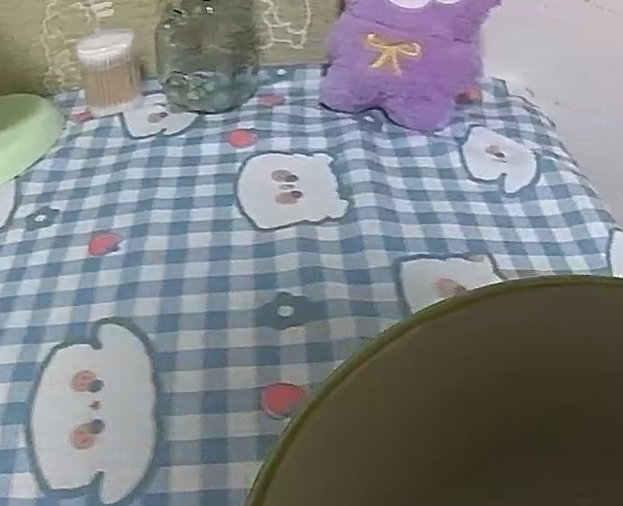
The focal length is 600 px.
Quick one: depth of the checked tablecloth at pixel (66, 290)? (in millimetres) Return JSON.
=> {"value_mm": 367}
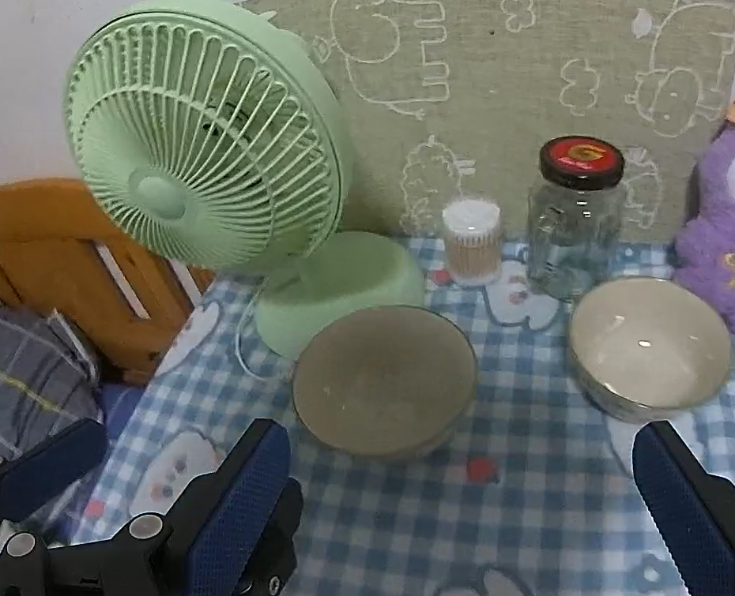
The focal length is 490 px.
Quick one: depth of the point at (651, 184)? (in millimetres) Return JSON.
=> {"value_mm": 407}
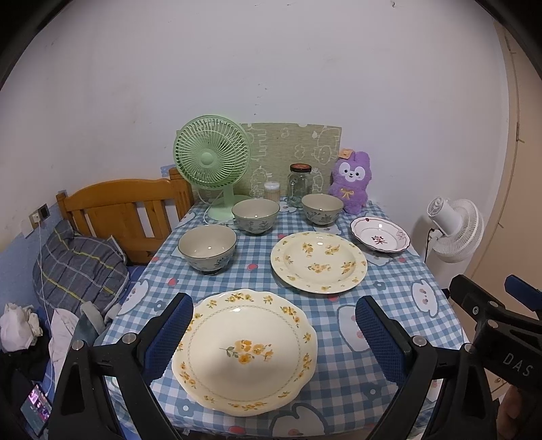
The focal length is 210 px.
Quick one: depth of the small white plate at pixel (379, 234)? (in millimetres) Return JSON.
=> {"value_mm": 554}
